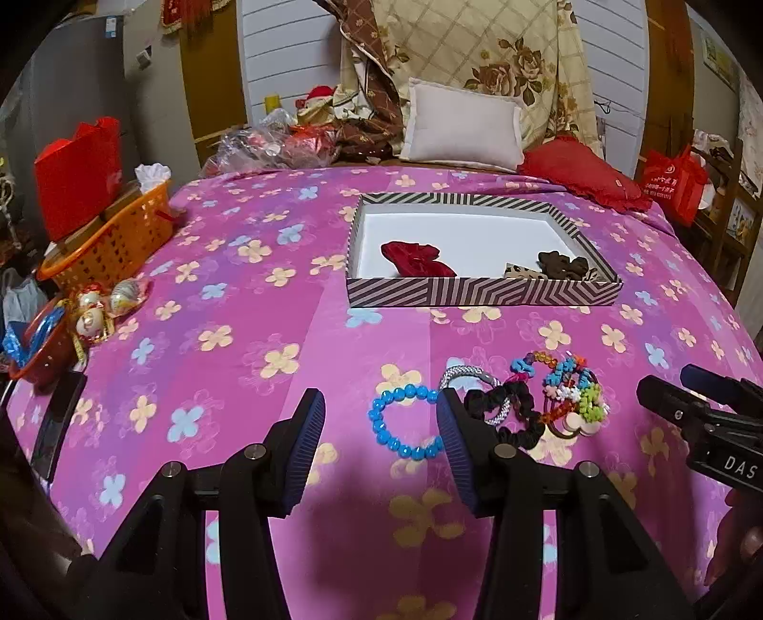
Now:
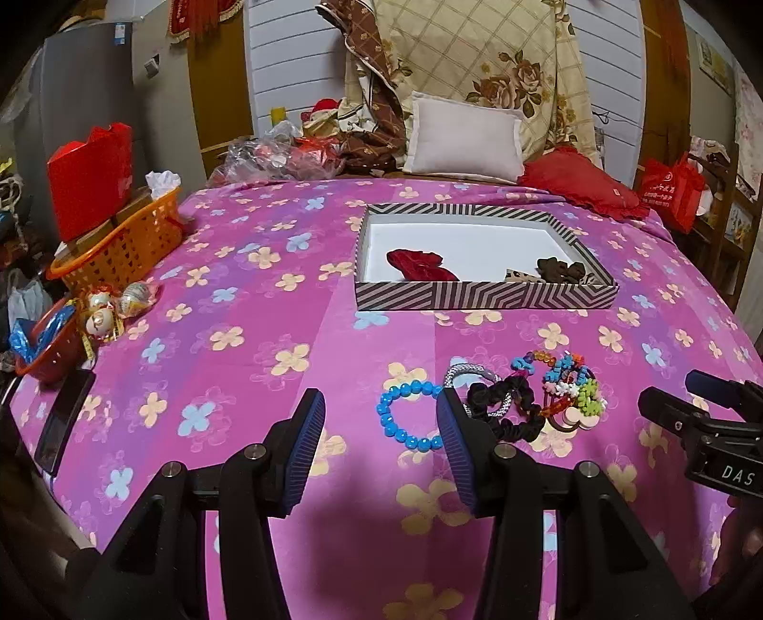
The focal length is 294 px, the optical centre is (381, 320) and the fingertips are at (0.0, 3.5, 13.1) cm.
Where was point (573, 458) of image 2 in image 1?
[573, 462]
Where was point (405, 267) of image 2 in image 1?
[400, 262]
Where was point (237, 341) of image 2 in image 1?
[226, 341]
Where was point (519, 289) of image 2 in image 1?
[520, 286]
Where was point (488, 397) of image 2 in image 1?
[485, 403]
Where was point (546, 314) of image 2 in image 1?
[547, 311]
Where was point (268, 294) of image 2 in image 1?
[258, 289]
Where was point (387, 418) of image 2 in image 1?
[380, 425]
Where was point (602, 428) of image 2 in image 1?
[603, 435]
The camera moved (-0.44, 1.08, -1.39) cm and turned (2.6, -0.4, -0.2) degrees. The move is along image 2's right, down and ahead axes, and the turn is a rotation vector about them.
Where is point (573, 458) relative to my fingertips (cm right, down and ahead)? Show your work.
In image 1: (573, 462)
Lens distortion: too large to triangulate
Depth by eye ≈ 17.4 cm
Right of the camera ≈ 15.0 cm
Down from the camera ≈ 10.7 cm
Offset = (right, down, depth) − fingertips = (15.0, 10.7, 17.4) − (0.0, 3.5, 13.1) = (15.0, 7.2, 4.3) cm
Between the fingers? no
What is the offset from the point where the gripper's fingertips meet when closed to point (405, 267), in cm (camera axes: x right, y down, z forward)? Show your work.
In image 1: (400, 262)
Lens distortion: small
Without the rotation = (400, 262) rotated by (-2.6, 0.4, 0.2) degrees = (402, 276)
Parallax in y = 276 − 267 = 9 px, too small to triangulate
Depth by eye ≈ 29.7 cm
Right of the camera = (x − centre x) × depth ÷ focal length = (405 − 381) × 29.7 ÷ 294 = 2.4 cm
Down from the camera = (y − centre y) × depth ÷ focal length = (267 − 320) × 29.7 ÷ 294 = -5.4 cm
Offset = (right, down, depth) − fingertips = (2.4, -5.4, 29.7) − (0.0, 3.5, 13.1) = (2.4, -8.9, 16.6) cm
Between the fingers? no
